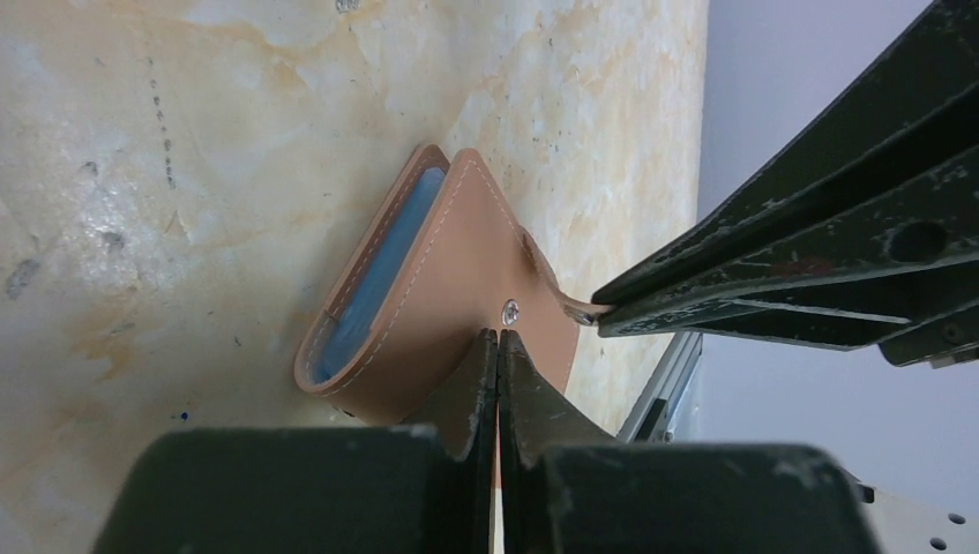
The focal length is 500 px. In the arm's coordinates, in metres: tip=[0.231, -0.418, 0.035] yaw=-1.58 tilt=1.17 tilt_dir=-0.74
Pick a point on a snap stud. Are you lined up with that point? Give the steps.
Snap stud: pixel (509, 309)
Where the gripper would land if lowered vertically: (436, 332)
Gap right in the picture ≈ 0.010 m
Gap up in the picture ≈ 0.008 m
Picture right, in the arm's axes = (cos(yaw), sin(yaw)) = (cos(-1.58), sin(-1.58)) = (-0.009, -1.000)
Picture up, in the arm's axes = (-sin(yaw), cos(yaw)) = (1.000, -0.009)
Move = gap right × picture right + gap up × picture up = 0.010 × (-0.009, -1.000) + 0.008 × (1.000, -0.009) = (0.008, -0.010) m
Goal = tip + move = (0.231, -0.418) + (0.008, -0.010) = (0.239, -0.428) m
Distance to move = √(0.008² + (-0.010)²) = 0.013 m
Lined up (within 0.02 m)? 0.013 < 0.02, so yes
